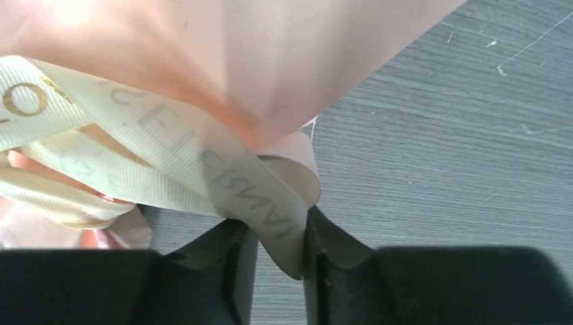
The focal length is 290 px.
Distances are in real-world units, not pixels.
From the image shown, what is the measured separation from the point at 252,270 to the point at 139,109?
2.88 inches

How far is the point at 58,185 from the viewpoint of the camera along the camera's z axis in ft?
0.32

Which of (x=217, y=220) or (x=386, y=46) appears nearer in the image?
(x=386, y=46)

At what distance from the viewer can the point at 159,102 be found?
3.41 inches

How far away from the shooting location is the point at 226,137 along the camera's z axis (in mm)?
89

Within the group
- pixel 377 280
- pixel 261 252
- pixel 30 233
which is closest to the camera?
pixel 377 280

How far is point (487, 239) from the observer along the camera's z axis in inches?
8.68

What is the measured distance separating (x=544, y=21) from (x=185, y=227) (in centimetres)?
22.2

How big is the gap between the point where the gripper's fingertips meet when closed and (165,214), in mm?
63

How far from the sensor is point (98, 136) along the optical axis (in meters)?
0.09

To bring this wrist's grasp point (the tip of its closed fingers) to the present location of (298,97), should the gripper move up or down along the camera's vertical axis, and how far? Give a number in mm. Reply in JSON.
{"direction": "up", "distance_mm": 49}

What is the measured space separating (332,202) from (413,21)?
10.4cm

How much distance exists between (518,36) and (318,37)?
11.4cm

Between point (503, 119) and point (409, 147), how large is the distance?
6.1 cm

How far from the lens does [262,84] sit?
12.5 centimetres

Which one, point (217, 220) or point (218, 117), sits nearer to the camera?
point (218, 117)

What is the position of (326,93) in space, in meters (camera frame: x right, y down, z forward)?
(0.020, -0.034, 0.136)

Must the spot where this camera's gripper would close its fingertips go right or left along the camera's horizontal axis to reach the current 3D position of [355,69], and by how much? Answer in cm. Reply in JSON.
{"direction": "right", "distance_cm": 3.7}

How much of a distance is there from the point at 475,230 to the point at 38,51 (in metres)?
0.27

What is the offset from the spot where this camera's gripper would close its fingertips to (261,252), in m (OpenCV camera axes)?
(-0.011, 0.037, 0.037)

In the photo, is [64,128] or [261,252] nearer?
[64,128]

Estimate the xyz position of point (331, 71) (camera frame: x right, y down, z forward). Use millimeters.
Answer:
(22, -42, 131)

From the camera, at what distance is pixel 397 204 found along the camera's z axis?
189 mm

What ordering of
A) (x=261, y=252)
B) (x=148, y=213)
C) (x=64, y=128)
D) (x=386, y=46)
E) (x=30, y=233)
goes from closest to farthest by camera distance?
1. (x=64, y=128)
2. (x=30, y=233)
3. (x=386, y=46)
4. (x=148, y=213)
5. (x=261, y=252)

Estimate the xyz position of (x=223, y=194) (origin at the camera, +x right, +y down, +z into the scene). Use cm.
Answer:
(-1.9, 0.9, 9.4)

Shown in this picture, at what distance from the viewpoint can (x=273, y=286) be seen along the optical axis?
201mm

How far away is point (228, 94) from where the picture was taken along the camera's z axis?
12.4 centimetres
